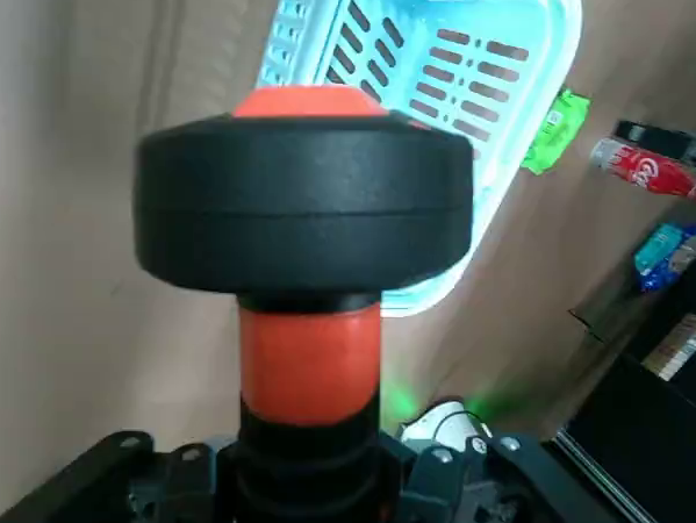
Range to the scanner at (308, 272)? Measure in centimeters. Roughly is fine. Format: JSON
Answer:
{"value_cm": 8}
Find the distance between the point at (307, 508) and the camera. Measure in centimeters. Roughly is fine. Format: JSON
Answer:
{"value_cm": 10}
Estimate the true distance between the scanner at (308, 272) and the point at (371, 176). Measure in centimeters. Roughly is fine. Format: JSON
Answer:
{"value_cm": 2}
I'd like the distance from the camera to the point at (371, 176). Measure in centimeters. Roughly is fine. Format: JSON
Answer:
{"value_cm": 7}
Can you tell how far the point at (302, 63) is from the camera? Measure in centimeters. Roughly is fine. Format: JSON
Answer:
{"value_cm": 28}
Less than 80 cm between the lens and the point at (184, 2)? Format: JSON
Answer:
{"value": true}
